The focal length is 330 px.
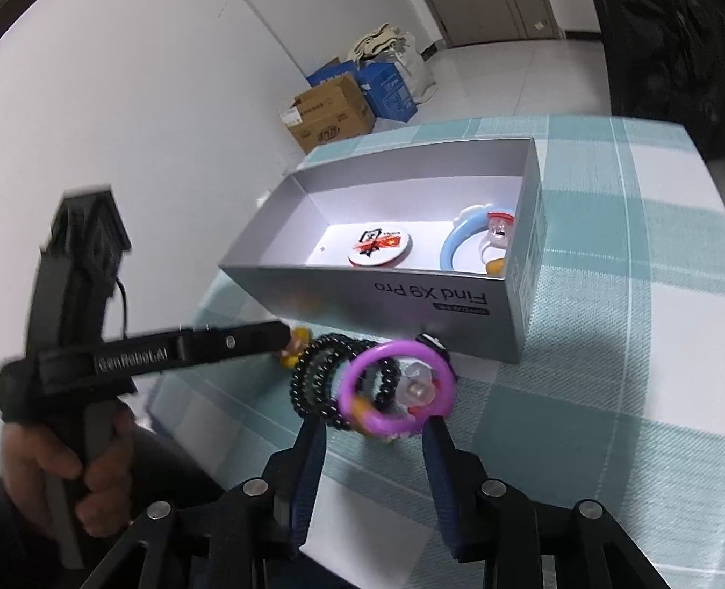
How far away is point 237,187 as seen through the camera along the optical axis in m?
1.06

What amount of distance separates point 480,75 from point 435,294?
180.5cm

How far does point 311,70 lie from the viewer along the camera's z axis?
1194 millimetres

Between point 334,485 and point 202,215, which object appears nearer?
point 334,485

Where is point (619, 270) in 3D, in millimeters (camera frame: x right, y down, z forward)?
(136, -18, 138)

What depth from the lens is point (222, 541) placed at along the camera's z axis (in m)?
0.05

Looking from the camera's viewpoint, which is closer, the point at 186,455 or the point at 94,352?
the point at 94,352

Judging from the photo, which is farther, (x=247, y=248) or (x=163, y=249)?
(x=163, y=249)

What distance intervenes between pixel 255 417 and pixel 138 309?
904mm

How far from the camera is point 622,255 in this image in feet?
0.47

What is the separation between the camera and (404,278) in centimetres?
12.3

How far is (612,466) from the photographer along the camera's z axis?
91mm

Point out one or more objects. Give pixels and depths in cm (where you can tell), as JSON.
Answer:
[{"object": "blue ring bracelet", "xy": [474, 240]}, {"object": "red-and-white badge", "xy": [380, 245], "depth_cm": 21.5}, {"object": "silver box", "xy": [366, 288], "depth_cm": 14.4}, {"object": "black coiled bracelet", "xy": [317, 385]}, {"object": "purple ring bracelet", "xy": [398, 388]}]

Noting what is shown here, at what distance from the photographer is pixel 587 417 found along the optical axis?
0.357 ft

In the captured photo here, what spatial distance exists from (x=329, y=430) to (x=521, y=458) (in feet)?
0.33

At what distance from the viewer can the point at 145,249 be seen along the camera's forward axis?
0.85 meters

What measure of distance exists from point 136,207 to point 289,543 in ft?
3.43

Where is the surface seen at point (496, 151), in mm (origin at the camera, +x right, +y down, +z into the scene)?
(70, -79, 156)
